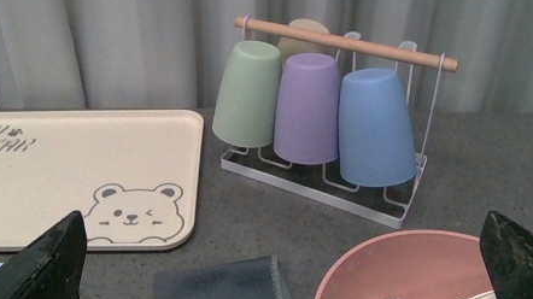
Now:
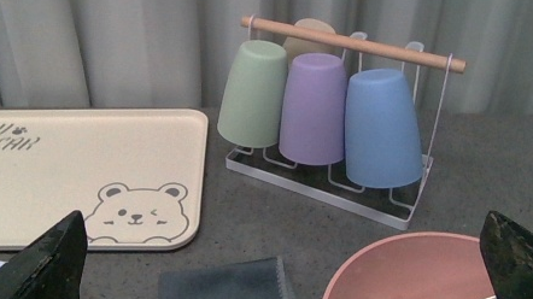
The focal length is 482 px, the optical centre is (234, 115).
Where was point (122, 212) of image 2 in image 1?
[117, 213]
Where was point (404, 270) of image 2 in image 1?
[397, 268]
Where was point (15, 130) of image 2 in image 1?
[10, 132]
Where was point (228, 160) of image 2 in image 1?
[223, 161]
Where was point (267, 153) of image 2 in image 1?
[262, 153]
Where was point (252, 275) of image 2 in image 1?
[247, 274]
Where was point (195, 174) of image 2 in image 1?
[191, 174]
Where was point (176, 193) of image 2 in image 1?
[171, 193]
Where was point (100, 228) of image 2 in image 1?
[96, 229]
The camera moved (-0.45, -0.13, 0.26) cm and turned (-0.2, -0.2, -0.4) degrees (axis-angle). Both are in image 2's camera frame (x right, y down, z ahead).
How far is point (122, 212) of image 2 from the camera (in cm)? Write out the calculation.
Match in image 1: (117, 213)
Lens distortion: small
With the camera's turn undone = (117, 213) rotated by (0.2, 0.2, 0.4) degrees = (118, 210)
Parallax in x = 118 − 122 = -4 px, too small to triangulate
Depth by eye ≈ 54.4 cm
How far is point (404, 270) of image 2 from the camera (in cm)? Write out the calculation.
Match in image 1: (397, 268)
Lens distortion: small
With the camera's turn undone = (397, 268) rotated by (0.2, 0.2, 0.4) degrees = (398, 267)
Parallax in x = 398 − 404 = -6 px, too small to triangulate
Depth by eye ≈ 38.4 cm
